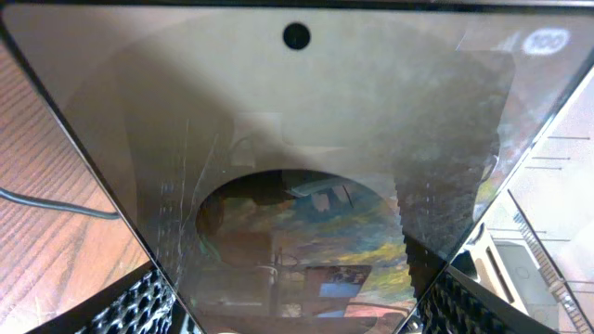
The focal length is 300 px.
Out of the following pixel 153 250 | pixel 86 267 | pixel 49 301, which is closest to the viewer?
pixel 153 250

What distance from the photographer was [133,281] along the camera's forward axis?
0.075 metres

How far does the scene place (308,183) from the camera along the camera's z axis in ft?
0.213

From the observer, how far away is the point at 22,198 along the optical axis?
0.629 ft

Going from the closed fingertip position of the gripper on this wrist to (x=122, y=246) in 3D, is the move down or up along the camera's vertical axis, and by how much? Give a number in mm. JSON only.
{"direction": "down", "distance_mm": 45}

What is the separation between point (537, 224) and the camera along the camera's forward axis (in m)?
2.214

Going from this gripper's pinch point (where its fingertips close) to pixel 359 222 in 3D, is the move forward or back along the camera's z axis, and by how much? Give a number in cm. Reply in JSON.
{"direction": "back", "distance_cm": 2.3}

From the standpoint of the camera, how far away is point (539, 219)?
87.22 inches

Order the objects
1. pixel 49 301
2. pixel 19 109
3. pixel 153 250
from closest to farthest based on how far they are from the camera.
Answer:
pixel 153 250
pixel 19 109
pixel 49 301

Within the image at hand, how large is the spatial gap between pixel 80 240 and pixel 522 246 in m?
2.812

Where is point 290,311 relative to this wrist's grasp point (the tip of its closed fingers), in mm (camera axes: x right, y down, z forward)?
(-2, 12, 1)

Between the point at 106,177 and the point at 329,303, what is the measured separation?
0.233ft

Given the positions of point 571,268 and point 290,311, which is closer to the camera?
point 290,311

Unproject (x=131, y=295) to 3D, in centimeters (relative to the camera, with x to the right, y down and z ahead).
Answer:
(-4.0, 3.1, 7.2)

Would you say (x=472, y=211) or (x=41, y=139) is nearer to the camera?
(x=472, y=211)

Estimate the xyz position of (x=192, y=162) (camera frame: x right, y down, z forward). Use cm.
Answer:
(-2.2, -0.1, 6.1)

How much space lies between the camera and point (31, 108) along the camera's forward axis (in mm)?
195

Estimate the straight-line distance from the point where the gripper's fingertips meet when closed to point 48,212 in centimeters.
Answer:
21.1

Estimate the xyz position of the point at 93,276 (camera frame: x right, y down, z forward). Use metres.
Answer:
(-0.178, 0.094, 0.257)

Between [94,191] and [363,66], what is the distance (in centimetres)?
28.0

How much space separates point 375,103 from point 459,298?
0.051 m

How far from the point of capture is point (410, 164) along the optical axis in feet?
0.201

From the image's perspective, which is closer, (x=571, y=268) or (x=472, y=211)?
(x=472, y=211)

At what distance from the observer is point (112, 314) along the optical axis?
0.065 meters

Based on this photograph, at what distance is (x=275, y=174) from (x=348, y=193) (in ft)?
0.055

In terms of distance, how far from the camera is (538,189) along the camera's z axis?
88.48 inches

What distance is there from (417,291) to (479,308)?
2.2 cm
